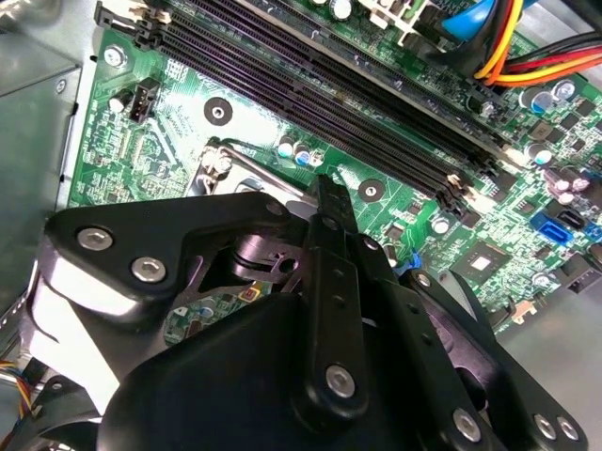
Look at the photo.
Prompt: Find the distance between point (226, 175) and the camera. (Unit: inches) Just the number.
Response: 6.5

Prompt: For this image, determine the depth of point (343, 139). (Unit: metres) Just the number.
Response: 0.154

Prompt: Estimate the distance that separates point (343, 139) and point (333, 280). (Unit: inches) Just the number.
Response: 3.2

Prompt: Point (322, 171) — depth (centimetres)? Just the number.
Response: 16.7

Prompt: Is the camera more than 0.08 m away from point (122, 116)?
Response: yes

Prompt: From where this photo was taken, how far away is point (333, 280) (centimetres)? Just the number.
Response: 9.0

